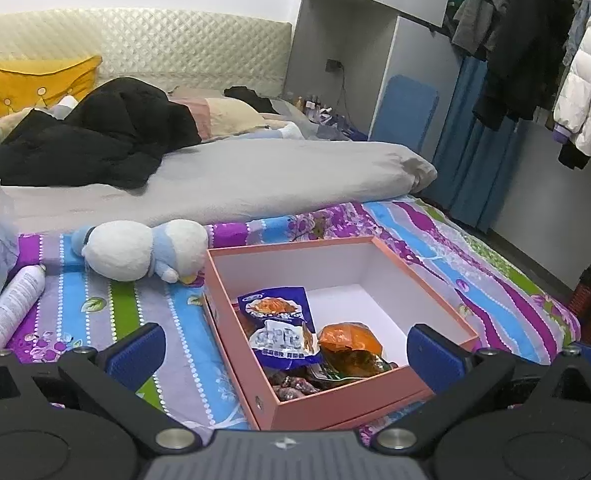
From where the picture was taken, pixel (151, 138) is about 1.000 meters away.
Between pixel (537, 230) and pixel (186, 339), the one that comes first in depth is pixel (186, 339).
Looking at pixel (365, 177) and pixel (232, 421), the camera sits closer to pixel (232, 421).
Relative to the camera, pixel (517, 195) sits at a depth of 2.319 meters.
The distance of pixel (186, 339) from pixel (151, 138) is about 0.670 meters.
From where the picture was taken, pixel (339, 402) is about 0.409 meters away.
